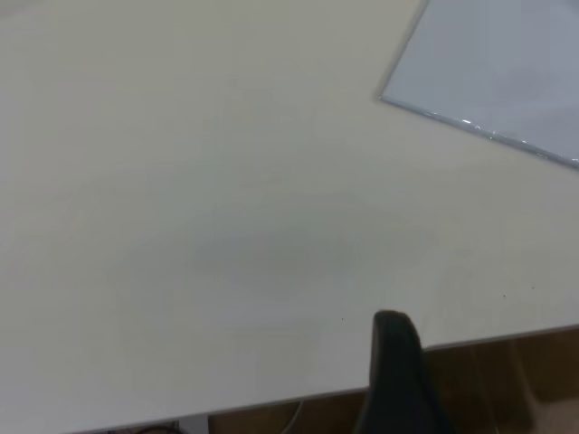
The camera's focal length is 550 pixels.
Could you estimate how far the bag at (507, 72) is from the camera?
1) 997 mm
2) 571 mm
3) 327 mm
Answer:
2
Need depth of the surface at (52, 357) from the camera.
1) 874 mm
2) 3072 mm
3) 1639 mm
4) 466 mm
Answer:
4
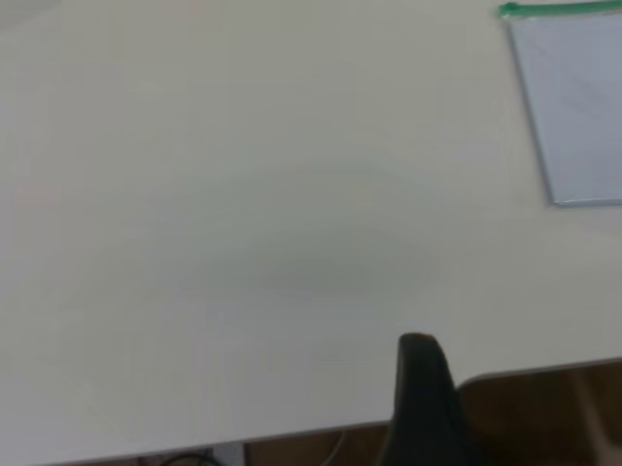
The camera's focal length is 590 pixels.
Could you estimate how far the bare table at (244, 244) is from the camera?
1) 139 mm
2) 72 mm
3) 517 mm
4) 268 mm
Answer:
3
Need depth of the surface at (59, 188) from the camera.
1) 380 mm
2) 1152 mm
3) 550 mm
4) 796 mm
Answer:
3
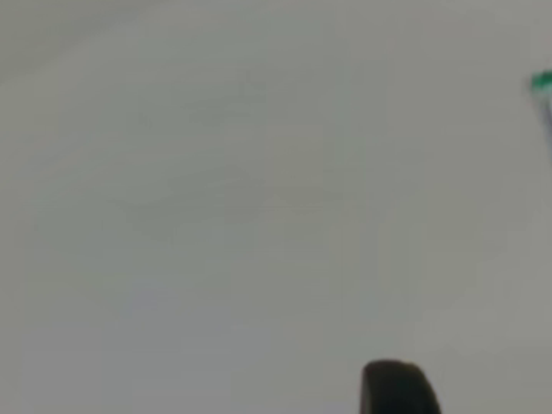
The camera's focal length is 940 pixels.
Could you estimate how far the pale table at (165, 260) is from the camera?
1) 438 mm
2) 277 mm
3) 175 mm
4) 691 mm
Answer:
4
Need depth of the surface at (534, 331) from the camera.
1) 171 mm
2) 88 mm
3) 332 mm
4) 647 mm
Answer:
4
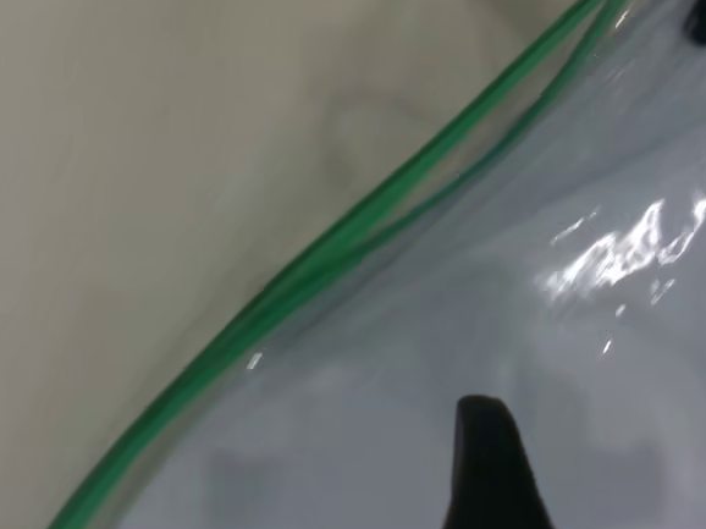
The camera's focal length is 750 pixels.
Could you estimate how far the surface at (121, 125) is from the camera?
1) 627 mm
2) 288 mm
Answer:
2
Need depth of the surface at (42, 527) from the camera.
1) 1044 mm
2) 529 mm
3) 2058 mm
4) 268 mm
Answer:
4
